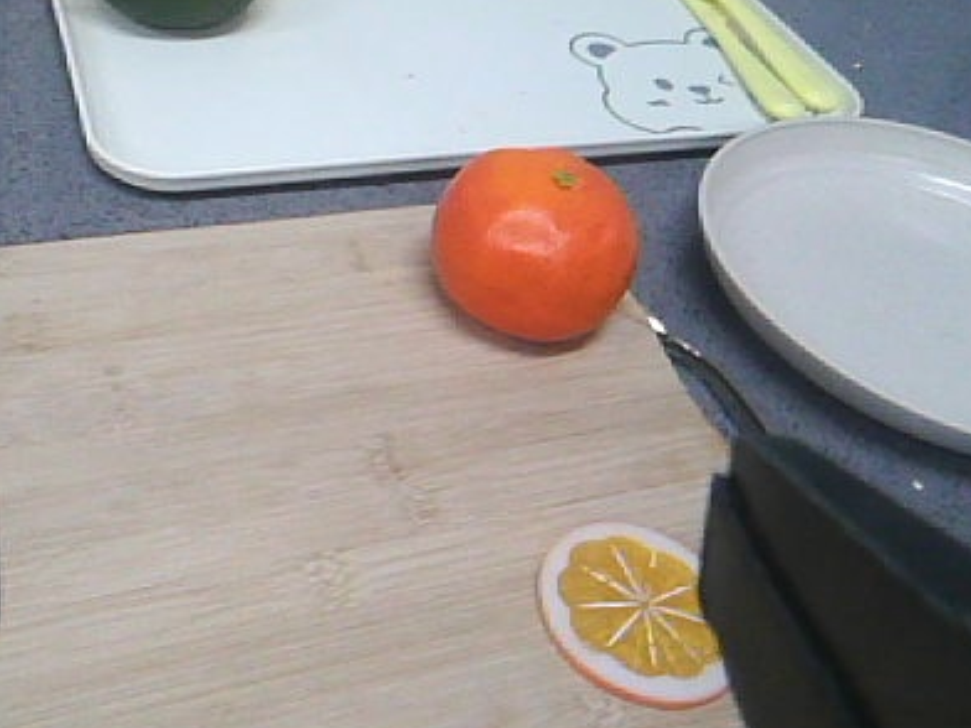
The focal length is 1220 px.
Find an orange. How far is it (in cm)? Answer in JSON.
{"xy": [533, 229], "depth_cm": 40.1}
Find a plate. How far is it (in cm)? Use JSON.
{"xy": [439, 28], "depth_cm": 61.6}
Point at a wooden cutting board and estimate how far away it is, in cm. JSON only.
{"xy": [286, 489], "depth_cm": 36.1}
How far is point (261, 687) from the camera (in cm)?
31.1
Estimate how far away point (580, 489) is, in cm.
37.9
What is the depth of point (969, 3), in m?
0.744
